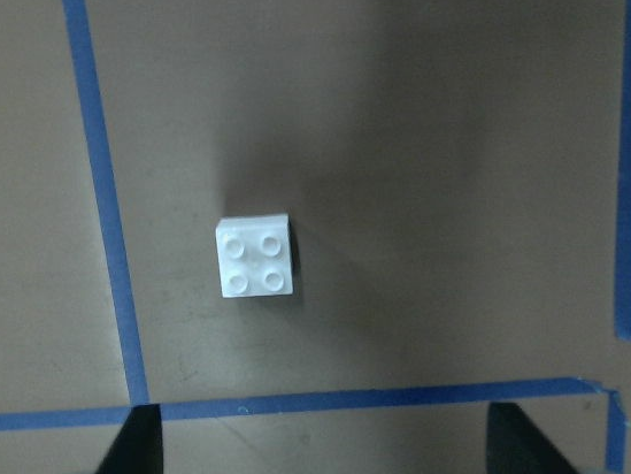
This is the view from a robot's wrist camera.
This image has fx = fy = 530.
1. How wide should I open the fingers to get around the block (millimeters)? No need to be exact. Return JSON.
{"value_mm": 32}
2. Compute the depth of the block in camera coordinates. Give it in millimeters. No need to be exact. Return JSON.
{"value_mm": 234}
